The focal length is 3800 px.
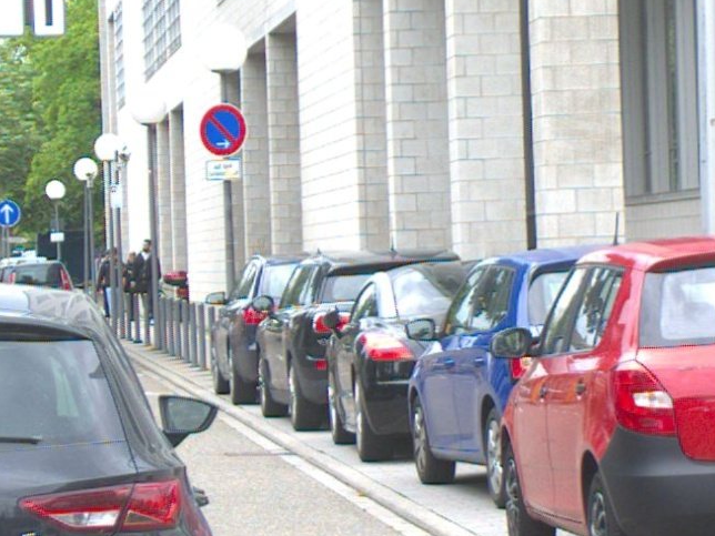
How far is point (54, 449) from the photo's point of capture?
9338mm

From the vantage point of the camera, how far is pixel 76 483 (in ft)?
30.5

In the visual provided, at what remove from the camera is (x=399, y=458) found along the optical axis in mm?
26037

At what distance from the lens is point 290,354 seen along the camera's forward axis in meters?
34.4

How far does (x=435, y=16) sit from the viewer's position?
42288mm

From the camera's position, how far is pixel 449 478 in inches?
941

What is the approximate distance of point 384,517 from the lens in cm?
2124

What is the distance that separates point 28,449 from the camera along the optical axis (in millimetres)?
9307
